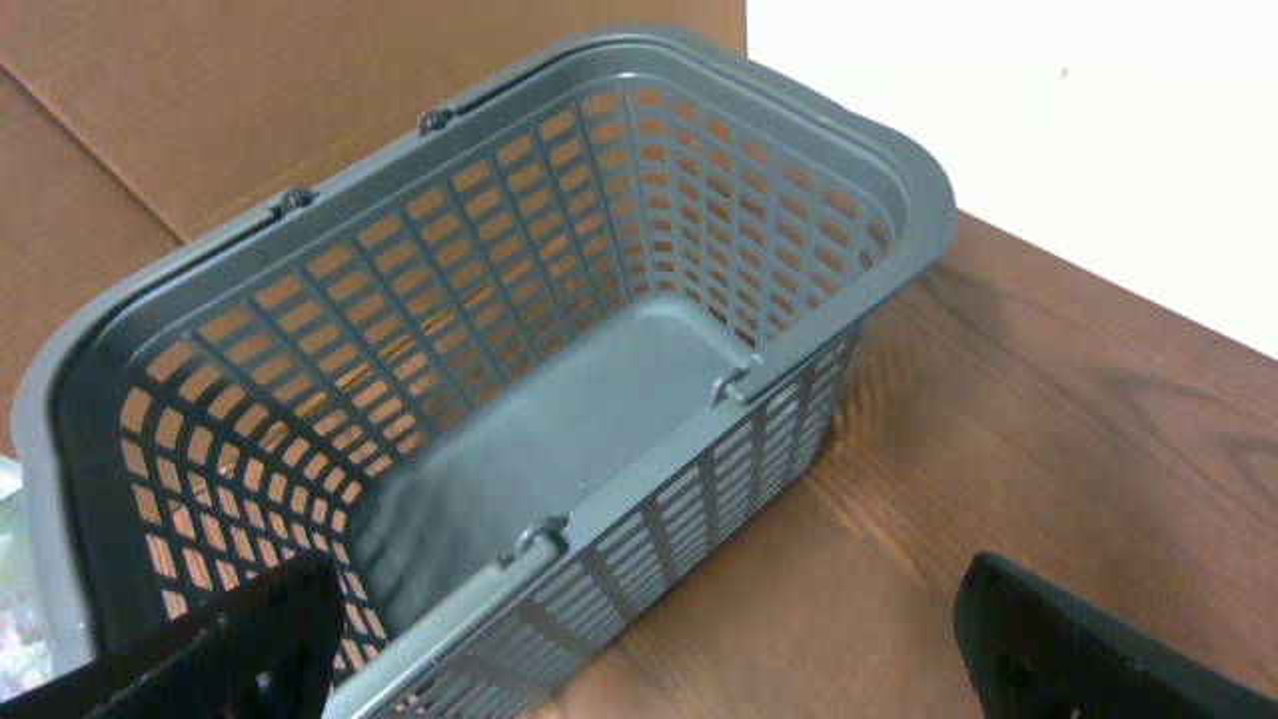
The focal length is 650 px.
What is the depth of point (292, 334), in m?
0.410
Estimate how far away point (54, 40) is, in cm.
40.0
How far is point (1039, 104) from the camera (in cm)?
54.8
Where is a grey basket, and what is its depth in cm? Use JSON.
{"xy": [472, 378], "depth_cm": 54.9}
